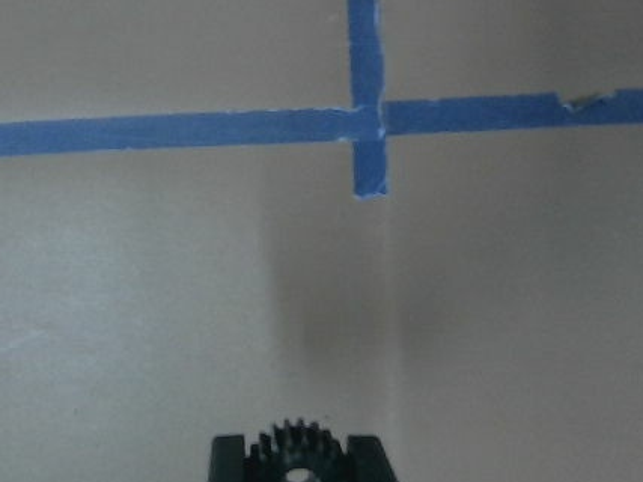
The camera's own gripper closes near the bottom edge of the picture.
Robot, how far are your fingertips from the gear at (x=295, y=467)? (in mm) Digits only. 10
